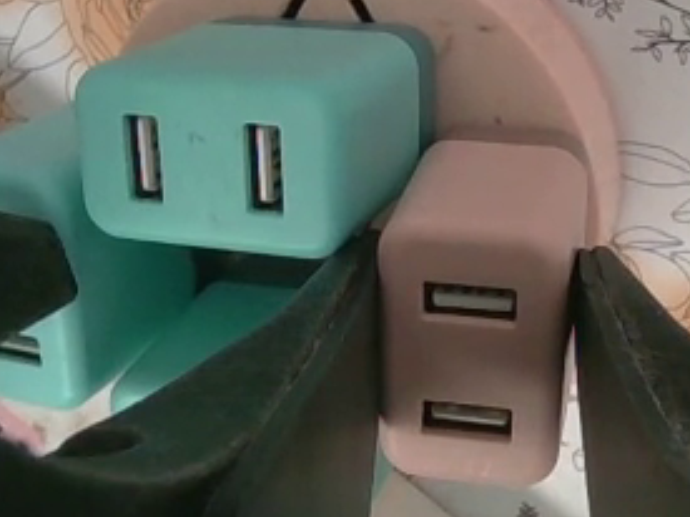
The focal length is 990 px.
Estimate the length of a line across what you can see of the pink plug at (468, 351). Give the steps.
Real size ≈ 5.1 cm
Opposite edges: (455, 477), (492, 143)
Size in pixels = √((492 − 455)² + (477 − 143)²) = 336 px
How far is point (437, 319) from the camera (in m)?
0.132
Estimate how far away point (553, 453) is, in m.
0.137
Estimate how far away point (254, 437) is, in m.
0.075
